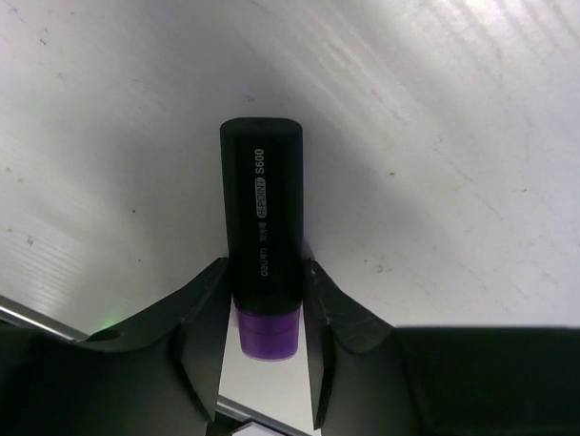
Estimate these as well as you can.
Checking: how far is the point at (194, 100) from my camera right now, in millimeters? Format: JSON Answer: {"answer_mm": 110}
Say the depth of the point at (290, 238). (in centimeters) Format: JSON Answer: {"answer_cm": 12.7}
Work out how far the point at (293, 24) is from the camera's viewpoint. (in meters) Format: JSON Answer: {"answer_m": 0.096}
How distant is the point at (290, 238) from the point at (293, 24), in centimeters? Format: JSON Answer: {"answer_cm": 6.4}
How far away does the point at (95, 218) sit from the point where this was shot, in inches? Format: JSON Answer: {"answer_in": 5.5}
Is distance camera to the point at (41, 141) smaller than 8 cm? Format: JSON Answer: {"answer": false}
